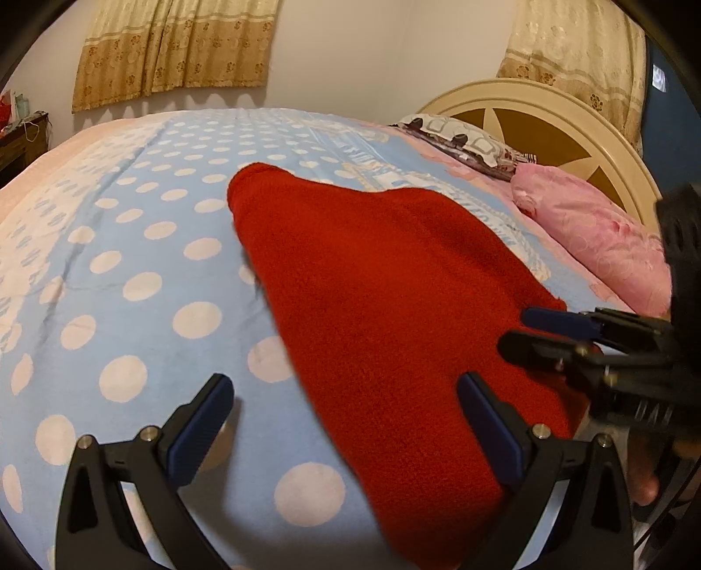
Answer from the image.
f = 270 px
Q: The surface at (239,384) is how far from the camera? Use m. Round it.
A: 0.12 m
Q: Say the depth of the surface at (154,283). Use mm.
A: 146 mm
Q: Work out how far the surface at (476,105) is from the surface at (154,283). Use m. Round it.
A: 1.54 m
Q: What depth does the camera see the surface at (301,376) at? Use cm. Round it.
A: 12 cm
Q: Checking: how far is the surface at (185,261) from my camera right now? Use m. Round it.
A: 0.17 m
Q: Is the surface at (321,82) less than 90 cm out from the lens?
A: No
